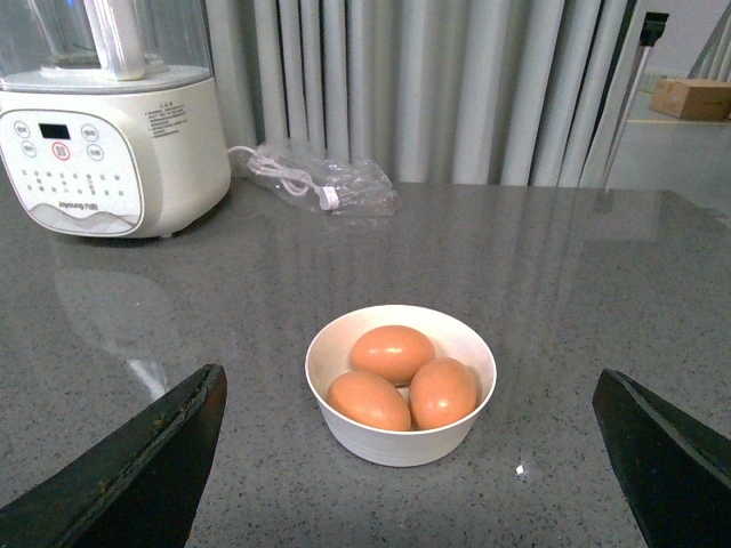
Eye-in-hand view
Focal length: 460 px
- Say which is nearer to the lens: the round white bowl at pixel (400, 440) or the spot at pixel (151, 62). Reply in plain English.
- Checking the round white bowl at pixel (400, 440) against the spot at pixel (151, 62), the one with less depth is the round white bowl at pixel (400, 440).
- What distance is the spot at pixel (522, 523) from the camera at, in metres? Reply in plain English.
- The estimated depth of the spot at pixel (522, 523) from the camera is 0.246 metres.
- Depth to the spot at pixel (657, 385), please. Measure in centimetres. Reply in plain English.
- Looking through the camera, the spot at pixel (657, 385) is about 34.0 centimetres away.
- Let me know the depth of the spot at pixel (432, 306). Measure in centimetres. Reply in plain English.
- The range from the camera to the spot at pixel (432, 306) is 42.6 centimetres.
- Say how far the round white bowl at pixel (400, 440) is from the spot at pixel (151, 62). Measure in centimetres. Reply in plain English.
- Measured in 3D, the distance from the round white bowl at pixel (400, 440) to the spot at pixel (151, 62) is 50.5 centimetres.
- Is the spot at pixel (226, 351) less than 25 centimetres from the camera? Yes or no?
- No
